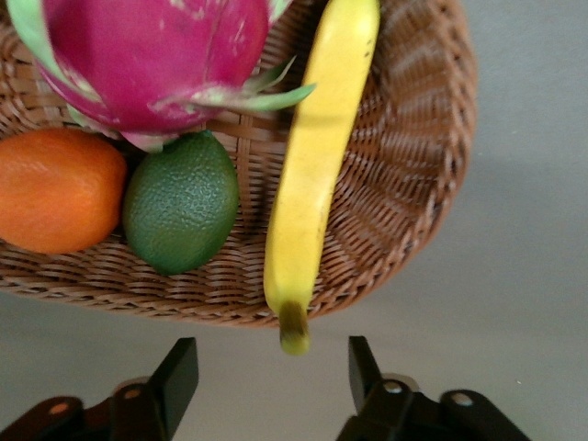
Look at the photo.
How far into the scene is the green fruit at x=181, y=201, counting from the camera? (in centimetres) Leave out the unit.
19.7

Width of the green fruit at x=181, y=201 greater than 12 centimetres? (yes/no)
no

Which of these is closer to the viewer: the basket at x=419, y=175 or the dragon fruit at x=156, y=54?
dragon fruit

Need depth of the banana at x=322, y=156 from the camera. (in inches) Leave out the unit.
7.8

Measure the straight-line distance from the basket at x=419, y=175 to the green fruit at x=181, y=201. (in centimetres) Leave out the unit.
13.9

